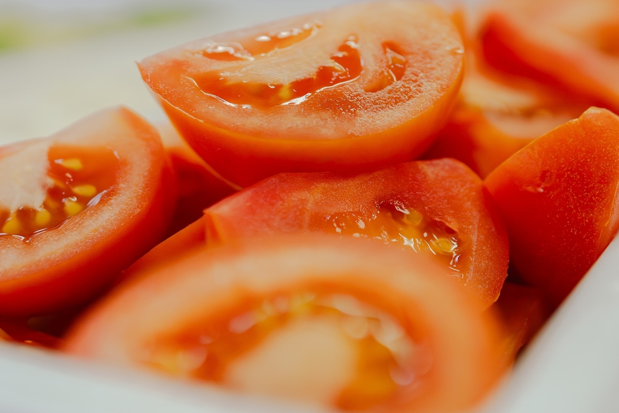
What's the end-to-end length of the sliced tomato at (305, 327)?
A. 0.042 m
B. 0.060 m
B.
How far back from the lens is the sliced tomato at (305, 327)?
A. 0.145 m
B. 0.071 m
A.
